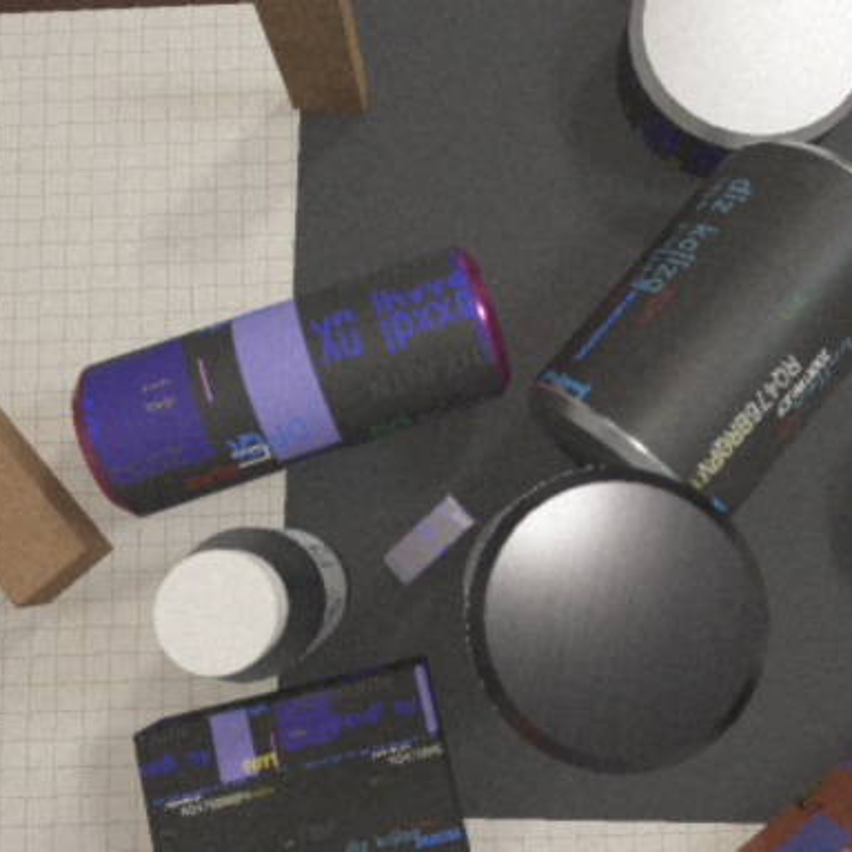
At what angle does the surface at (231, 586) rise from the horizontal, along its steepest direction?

approx. 0 deg

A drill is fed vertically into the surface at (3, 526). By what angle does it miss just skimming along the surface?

approx. 90 deg

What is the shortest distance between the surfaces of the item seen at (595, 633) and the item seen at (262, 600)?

approx. 39 millimetres

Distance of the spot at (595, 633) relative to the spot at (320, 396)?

approx. 119 millimetres

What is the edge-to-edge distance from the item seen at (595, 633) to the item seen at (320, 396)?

approx. 34 millimetres

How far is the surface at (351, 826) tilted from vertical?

approx. 90 deg

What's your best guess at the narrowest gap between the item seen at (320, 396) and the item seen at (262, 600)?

approx. 17 millimetres

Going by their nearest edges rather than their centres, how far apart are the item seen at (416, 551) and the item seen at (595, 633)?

approx. 3 millimetres

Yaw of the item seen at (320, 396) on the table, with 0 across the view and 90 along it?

approx. 19 deg

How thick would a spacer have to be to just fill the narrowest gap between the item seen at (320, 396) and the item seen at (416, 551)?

approx. 27 millimetres

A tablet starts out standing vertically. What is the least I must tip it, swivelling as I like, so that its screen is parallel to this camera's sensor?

approx. 82 deg

